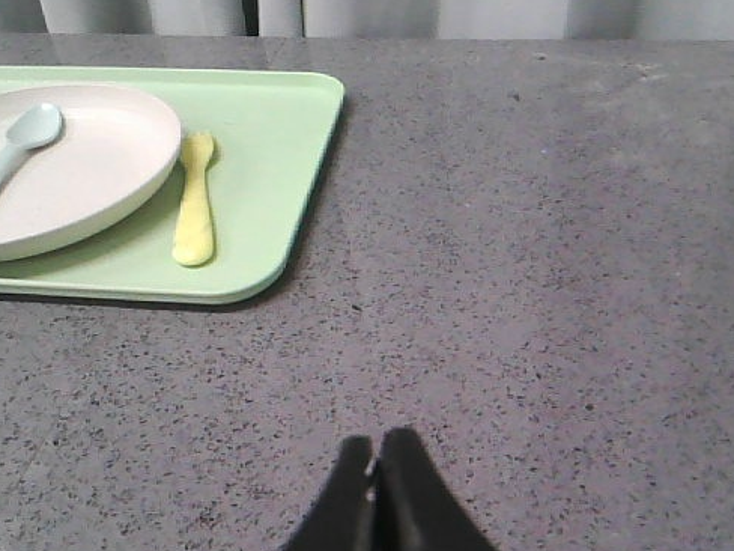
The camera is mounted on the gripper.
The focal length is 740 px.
Operator: Need depth of the spot at pixel column 510, row 143 from the camera. In millimetres, please.
Robot: 504 mm
Operator: Need depth of the spot at pixel column 163, row 544 from the camera. In millimetres, please.
Robot: 282 mm
Operator: Need depth of the spot at pixel column 372, row 151 from the camera. In millimetres, please.
Robot: 506 mm
